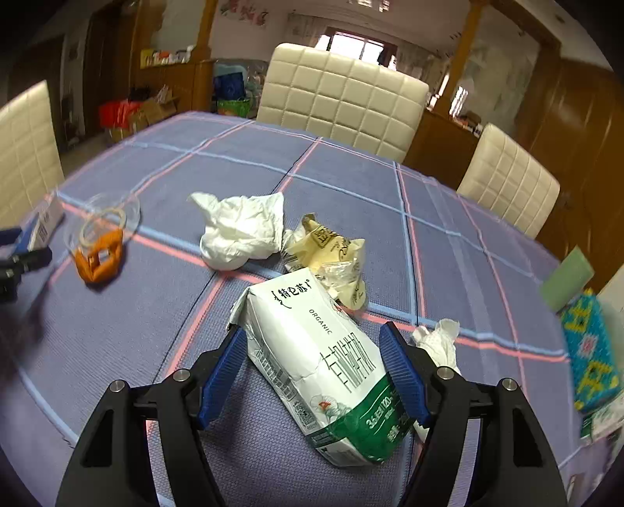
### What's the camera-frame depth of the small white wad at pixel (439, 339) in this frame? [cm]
around 13.6 cm

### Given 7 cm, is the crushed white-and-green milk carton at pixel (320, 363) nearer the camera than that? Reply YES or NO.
NO

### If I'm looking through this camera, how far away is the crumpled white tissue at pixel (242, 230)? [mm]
around 156 mm

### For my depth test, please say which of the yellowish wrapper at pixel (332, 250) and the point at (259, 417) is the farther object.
the yellowish wrapper at pixel (332, 250)

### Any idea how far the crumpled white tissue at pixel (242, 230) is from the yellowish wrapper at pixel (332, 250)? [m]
around 0.064 m

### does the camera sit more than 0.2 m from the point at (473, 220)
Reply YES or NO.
YES

